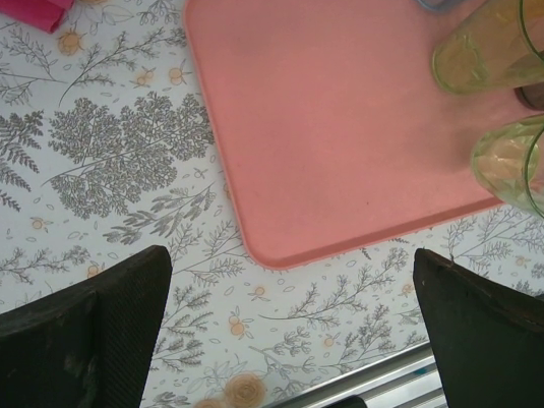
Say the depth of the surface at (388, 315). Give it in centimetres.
It's about 40.6 cm away.
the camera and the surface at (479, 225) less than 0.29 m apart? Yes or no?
no
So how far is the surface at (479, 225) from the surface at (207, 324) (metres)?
Approximately 0.296 m.
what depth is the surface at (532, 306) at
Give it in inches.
3.3 in, roughly.
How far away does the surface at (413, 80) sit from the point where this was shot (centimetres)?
Around 38.6 cm.
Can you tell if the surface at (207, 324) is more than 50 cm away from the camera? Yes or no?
no
